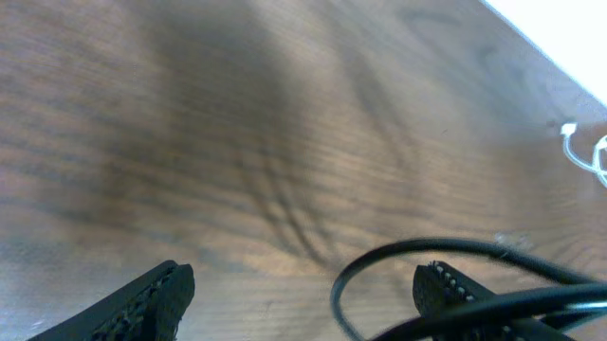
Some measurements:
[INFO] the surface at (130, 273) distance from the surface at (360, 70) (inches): 9
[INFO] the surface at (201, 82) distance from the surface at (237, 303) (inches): 5
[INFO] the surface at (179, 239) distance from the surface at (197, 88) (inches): 3
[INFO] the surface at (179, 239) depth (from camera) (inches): 7
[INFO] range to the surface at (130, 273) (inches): 6
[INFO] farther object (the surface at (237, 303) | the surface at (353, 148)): surface at (353, 148)
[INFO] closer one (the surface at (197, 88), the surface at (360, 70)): surface at (197, 88)
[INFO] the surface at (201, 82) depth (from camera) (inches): 7
